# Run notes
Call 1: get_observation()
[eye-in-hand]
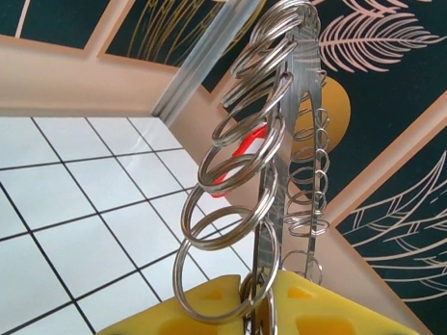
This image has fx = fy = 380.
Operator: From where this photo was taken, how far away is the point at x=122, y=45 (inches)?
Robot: 26.7 inches
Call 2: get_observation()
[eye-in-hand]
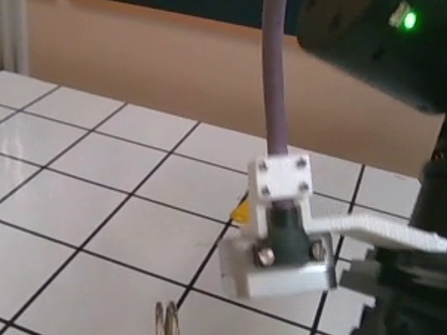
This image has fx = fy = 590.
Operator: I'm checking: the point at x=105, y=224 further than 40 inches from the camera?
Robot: no
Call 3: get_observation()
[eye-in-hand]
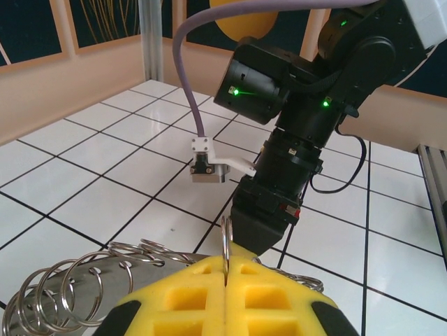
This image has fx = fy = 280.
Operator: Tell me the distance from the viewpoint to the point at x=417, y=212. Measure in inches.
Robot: 17.2 inches
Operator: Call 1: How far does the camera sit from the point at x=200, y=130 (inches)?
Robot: 34.6 inches
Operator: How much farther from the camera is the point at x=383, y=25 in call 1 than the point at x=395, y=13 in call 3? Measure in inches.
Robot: 17.5 inches
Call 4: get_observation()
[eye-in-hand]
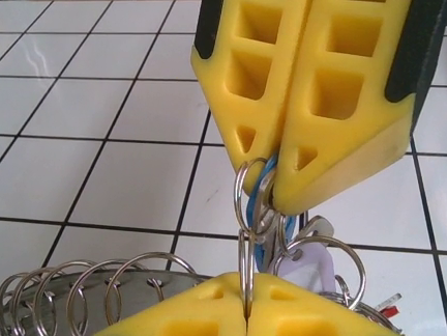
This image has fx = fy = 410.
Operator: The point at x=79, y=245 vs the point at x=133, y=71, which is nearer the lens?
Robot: the point at x=79, y=245
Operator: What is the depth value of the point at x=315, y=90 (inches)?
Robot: 3.5 inches
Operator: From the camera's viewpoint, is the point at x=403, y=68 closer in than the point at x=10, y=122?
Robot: yes
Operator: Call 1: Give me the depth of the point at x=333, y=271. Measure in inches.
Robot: 29.3 inches
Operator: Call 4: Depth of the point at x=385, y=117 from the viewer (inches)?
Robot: 3.2 inches
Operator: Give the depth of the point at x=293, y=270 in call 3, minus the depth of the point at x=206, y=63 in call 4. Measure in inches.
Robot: 9.3 inches
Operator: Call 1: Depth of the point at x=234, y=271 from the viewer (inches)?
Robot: 25.3 inches
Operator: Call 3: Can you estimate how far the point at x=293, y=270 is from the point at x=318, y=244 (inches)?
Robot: 2.4 inches
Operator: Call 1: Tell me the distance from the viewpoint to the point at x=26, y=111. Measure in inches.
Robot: 24.6 inches
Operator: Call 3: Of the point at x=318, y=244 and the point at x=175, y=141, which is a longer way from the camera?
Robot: the point at x=175, y=141
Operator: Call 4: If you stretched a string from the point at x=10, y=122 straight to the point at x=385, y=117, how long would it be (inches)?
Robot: 18.1 inches
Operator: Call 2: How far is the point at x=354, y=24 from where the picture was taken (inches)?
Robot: 8.0 inches
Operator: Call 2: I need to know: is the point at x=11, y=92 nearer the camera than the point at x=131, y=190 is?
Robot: no
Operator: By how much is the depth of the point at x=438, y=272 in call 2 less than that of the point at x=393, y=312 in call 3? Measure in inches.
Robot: 3.8 inches
